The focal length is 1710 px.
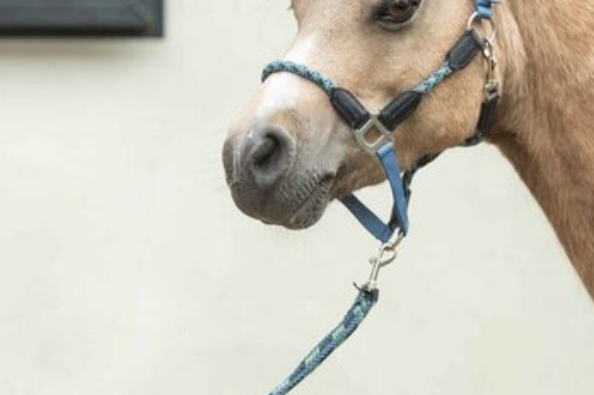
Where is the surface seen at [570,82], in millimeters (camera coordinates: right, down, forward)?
(502, -209, 3115)

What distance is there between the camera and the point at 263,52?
503 cm

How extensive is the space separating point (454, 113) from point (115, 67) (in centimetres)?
215

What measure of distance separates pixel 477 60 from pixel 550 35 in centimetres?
16

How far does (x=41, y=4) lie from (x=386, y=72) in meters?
2.15

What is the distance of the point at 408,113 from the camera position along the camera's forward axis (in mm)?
3035

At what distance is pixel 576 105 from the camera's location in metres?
3.11

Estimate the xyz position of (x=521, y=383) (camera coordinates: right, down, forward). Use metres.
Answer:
(0.66, 0.55, 5.03)

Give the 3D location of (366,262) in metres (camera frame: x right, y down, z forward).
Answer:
(0.20, 0.19, 4.98)

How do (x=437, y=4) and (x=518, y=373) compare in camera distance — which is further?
(x=518, y=373)

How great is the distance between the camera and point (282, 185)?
2956 mm

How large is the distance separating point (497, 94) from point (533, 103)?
0.28ft

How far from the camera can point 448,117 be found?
3.07 meters

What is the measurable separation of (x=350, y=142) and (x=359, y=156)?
0.04 metres

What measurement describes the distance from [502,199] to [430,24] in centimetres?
203

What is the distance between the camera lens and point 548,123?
3136mm

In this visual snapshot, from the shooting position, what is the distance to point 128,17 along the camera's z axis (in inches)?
195

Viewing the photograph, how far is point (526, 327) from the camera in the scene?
5031mm

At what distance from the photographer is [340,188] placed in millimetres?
3080
